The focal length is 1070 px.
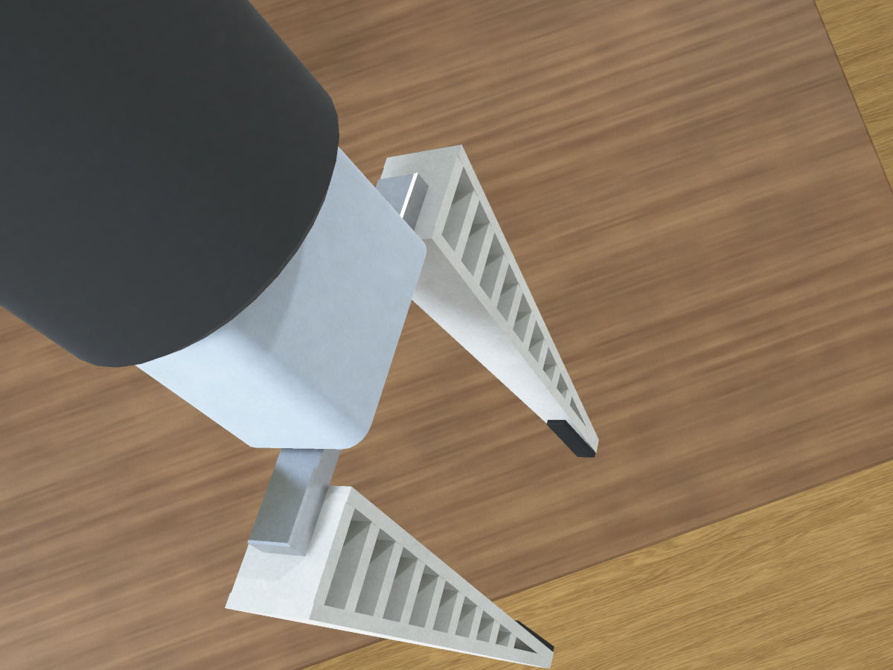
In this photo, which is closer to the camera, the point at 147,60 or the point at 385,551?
the point at 147,60

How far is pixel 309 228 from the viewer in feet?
0.581

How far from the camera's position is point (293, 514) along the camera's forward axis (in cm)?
21.0

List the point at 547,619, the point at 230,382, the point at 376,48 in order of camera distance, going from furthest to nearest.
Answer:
the point at 547,619
the point at 376,48
the point at 230,382

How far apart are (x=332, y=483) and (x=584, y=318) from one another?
0.171m

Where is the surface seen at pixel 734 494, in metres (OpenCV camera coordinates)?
(0.162, 0.090, 0.598)

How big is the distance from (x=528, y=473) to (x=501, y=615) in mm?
333

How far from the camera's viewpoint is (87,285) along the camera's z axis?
162mm

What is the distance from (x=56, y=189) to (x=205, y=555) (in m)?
0.476

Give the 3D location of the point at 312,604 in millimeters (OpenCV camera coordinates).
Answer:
(-25, 51, 203)

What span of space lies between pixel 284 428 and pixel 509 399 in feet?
1.319

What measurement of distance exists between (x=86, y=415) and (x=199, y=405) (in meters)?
0.425

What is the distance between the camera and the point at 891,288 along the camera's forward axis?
61.3 centimetres

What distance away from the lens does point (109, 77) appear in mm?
145

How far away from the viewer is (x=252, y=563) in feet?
0.712

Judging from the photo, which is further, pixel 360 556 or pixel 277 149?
pixel 360 556

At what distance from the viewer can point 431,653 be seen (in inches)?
54.15

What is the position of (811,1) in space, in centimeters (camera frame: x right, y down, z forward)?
(21.8, -19.9, 63.5)

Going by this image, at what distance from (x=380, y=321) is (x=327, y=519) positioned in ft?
0.134

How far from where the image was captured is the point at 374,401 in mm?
212

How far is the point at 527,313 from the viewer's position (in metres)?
0.287

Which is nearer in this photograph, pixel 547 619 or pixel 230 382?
pixel 230 382

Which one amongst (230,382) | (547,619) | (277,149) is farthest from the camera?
(547,619)
